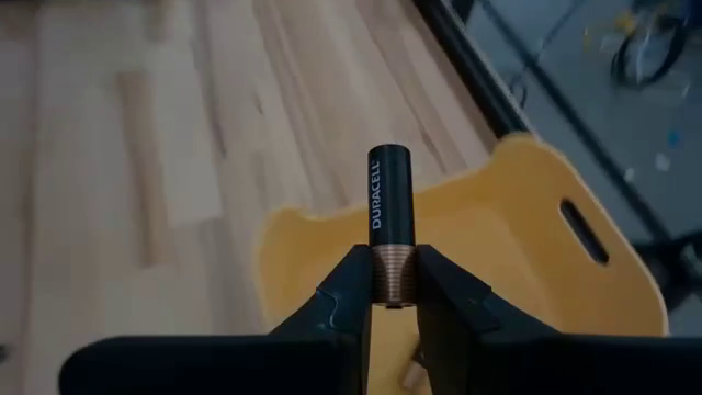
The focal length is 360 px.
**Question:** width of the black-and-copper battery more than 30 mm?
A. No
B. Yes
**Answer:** A

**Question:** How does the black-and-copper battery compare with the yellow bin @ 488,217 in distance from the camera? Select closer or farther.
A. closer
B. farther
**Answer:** A

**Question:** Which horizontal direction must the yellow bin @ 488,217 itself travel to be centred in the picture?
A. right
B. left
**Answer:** B

